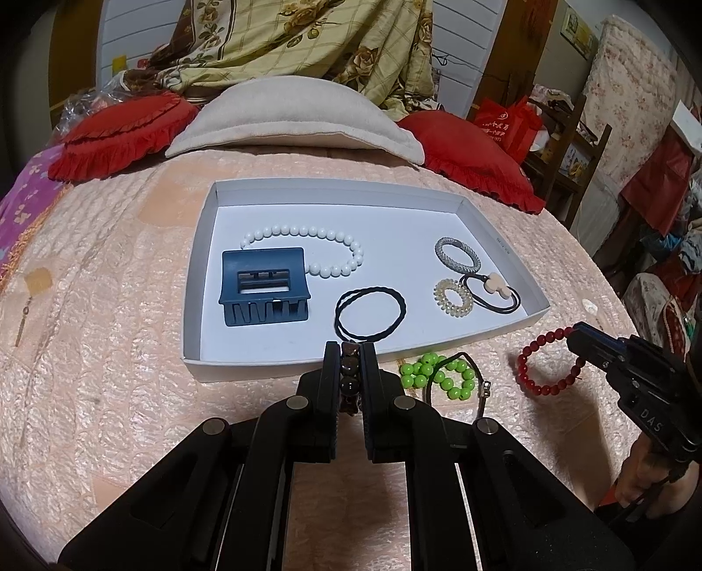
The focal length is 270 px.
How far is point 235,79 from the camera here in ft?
1.91

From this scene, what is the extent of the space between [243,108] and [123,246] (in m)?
0.29

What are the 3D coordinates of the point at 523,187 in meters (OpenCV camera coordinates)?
(0.391, -0.225, 0.479)

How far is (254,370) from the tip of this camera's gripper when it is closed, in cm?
5.9

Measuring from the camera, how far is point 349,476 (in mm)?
135

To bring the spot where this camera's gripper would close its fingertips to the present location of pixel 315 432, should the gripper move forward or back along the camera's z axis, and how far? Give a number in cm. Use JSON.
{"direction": "back", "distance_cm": 6.3}

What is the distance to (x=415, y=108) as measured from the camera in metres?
0.89

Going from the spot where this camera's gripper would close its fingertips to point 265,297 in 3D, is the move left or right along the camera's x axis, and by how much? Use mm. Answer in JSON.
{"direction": "left", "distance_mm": 55}

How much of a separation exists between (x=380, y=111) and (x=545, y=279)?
388mm

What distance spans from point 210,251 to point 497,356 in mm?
284

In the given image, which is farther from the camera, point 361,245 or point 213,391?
point 361,245

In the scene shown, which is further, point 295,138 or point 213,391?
point 295,138

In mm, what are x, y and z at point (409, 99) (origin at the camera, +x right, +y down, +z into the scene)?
(247, -756, 873)

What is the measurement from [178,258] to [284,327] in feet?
0.41

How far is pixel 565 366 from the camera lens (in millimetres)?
224

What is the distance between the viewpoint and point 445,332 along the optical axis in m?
0.22

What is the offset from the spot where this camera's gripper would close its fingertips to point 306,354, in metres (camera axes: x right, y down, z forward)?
(-0.028, 0.012, 0.054)

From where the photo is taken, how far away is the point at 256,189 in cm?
27.6

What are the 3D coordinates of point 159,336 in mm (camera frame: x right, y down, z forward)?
(-140, 36, 164)

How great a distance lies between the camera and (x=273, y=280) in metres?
0.20

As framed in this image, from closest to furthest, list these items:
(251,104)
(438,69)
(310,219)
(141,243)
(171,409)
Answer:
(171,409) → (141,243) → (310,219) → (251,104) → (438,69)

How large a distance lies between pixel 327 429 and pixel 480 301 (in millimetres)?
237

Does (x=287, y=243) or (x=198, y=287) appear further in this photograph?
(x=287, y=243)

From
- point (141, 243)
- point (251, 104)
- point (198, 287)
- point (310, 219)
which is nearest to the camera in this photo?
point (198, 287)

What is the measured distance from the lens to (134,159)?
0.28 m

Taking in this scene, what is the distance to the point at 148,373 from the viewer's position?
14.4 centimetres

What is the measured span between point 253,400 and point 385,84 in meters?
1.07
